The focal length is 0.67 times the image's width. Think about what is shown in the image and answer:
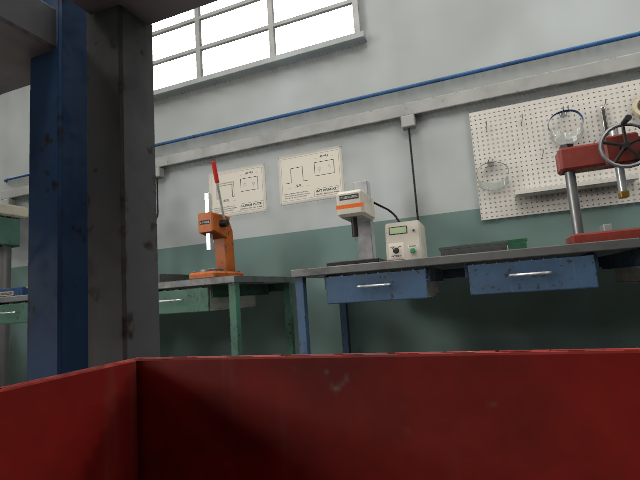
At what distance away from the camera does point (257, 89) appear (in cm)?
301.1

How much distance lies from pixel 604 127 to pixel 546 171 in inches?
13.22

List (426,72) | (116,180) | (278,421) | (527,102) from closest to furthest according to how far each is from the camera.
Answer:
(278,421) < (116,180) < (527,102) < (426,72)

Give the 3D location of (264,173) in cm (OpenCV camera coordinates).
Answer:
(-37.5, -44.9, 292.5)

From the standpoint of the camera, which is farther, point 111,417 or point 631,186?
point 631,186

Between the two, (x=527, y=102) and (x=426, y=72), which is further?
(x=426, y=72)

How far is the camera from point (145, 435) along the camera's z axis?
278mm

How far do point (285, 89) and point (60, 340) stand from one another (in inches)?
110.19

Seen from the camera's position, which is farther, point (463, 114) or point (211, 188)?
point (211, 188)

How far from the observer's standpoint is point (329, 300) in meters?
1.935

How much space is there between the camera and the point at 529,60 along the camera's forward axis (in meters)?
2.359

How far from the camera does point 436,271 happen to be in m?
2.076

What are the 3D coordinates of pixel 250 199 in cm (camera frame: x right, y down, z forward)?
(-47.3, -27.6, 294.5)

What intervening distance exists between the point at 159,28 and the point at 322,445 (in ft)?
12.472

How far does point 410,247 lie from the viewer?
81.09 inches

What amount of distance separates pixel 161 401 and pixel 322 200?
2515mm

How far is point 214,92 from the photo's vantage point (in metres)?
3.140

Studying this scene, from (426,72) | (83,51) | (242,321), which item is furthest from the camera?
(242,321)

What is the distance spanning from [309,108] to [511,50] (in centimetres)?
122.2

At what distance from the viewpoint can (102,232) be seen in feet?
1.153

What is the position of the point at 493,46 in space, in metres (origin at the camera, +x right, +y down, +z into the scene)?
(0.991, -1.105, 2.472)

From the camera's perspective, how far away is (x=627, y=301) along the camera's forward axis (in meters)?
2.134

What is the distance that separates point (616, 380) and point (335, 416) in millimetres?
134
